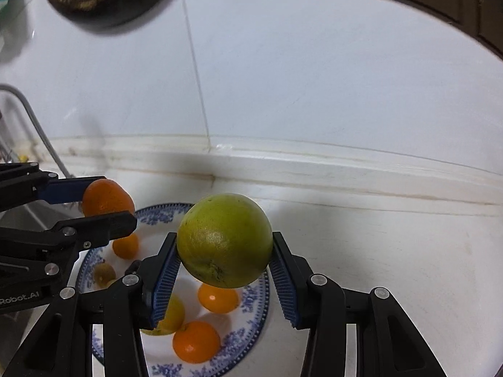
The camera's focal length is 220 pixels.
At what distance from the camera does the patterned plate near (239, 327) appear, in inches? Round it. Roughly 7 inches
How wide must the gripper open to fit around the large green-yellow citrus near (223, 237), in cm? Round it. Roughly 5 centimeters
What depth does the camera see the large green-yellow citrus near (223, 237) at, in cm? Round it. Roughly 9 centimeters
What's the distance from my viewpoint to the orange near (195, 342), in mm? Roughly 140 millimeters
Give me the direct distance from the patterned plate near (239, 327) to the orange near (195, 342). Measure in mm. Roughly 45 millimeters
